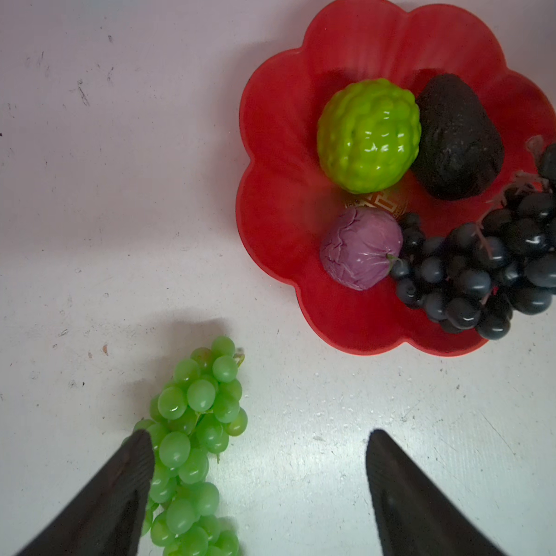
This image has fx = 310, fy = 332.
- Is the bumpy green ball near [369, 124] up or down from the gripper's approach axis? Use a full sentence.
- To aim directly at the bumpy green ball near [369, 124], the end effector must shift, in its own frame, up.
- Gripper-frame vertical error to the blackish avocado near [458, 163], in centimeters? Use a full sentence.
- In the gripper's own frame, the vertical correction needed to align with the blackish avocado near [458, 163] is 5.2 centimeters up.
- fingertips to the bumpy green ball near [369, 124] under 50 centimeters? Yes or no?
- Yes
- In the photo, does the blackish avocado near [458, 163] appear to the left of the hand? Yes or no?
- No
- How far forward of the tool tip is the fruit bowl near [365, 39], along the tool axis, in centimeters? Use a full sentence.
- Projected onto the approach axis, the distance from the fingertips to the fruit bowl near [365, 39] comes to 23.6 centimeters.
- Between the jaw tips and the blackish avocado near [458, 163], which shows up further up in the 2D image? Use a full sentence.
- The blackish avocado near [458, 163] is further up in the 2D image.
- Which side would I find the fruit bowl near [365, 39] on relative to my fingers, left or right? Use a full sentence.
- To reach the fruit bowl near [365, 39], the hand has to go right.
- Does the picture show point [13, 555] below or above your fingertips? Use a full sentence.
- In the picture, point [13, 555] is below the fingertips.
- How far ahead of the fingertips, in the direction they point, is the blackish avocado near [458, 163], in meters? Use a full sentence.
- Moving straight along its axis, the tool tip reaches the level of the blackish avocado near [458, 163] after 0.179 meters.
